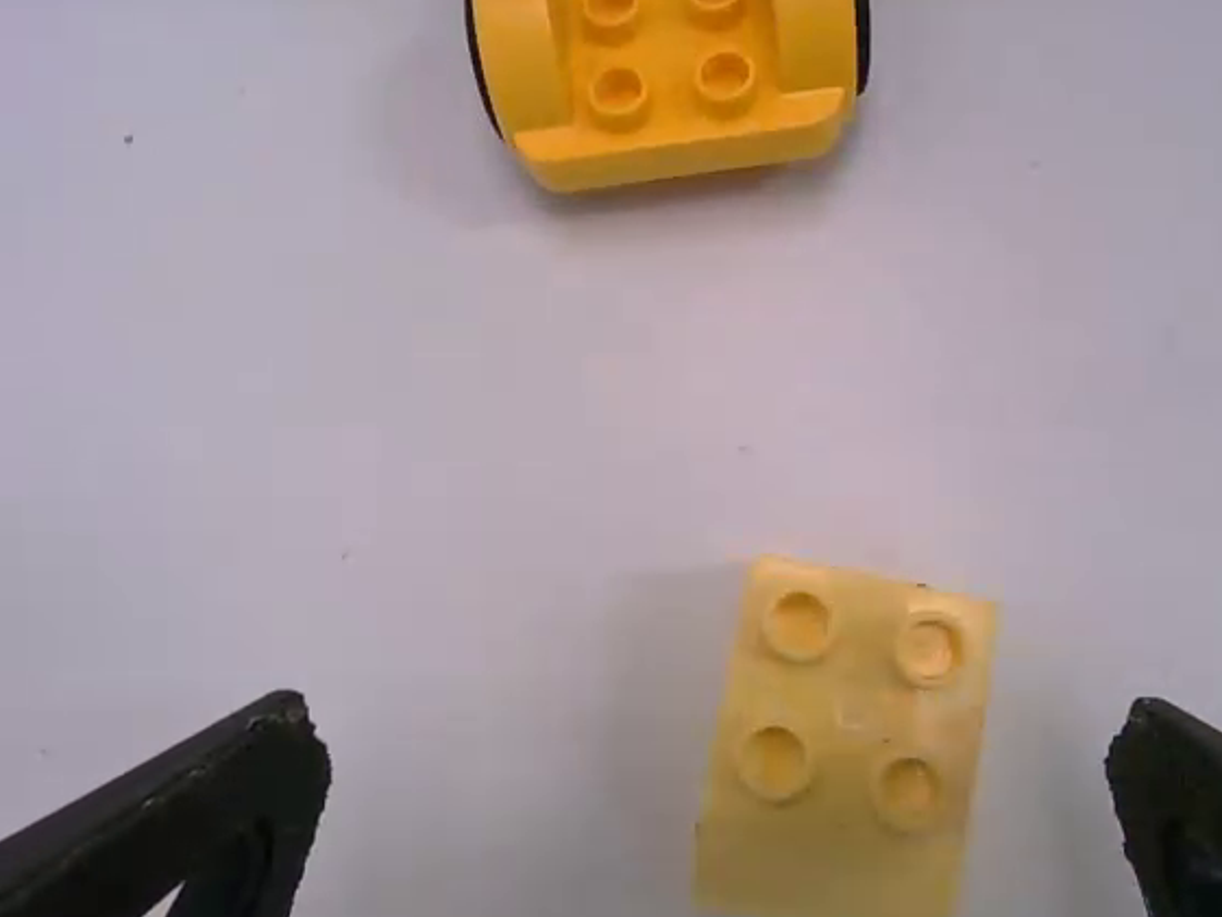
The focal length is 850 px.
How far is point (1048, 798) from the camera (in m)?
0.119
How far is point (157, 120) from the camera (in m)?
0.162
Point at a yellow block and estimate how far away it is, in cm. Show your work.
Position in the image: (848, 741)
Edges: (717, 733), (972, 783)
Size in pixels = √((972 - 717)² + (783 - 733)²) = 260 px
Actual size ≈ 3.1 cm
Depth = focal length · actual size / size in pixels = 850 · 3.1 / 260 = 10.1 cm
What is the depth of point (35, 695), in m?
0.136
